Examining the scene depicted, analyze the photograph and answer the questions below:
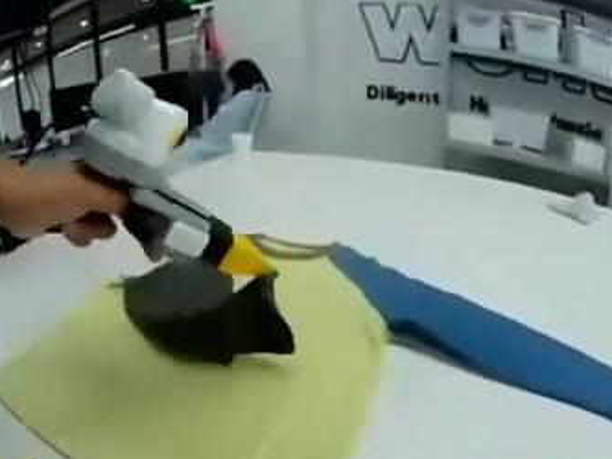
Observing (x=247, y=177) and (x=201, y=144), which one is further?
(x=201, y=144)

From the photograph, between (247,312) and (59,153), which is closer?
(247,312)

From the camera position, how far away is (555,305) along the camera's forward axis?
442 mm

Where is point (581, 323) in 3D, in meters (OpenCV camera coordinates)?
(0.362, 0.100, 0.403)

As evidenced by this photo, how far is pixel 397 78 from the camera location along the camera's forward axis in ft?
8.440

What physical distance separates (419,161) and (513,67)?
3.296ft

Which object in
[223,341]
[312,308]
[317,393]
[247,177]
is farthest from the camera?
[247,177]

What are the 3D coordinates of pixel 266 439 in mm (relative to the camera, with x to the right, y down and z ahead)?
(-27, 156, 259)

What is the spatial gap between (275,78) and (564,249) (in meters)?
2.384

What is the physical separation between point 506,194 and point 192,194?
0.778 meters

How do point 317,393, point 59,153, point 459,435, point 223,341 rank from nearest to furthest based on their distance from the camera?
point 459,435, point 317,393, point 223,341, point 59,153

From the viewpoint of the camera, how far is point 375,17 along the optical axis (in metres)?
2.457

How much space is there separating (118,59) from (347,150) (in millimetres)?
2833

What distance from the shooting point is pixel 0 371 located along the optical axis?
0.983 ft

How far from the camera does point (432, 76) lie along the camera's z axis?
8.147 ft

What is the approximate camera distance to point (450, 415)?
0.283 meters

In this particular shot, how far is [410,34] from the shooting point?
2.426 metres

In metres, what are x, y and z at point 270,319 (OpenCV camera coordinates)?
(-0.031, 0.078, 0.329)

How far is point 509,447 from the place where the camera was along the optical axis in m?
0.246

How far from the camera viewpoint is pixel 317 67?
2.724 metres

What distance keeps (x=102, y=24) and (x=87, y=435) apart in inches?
187.01

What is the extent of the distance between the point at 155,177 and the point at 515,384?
359 mm

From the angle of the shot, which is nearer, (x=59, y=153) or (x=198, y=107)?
(x=59, y=153)
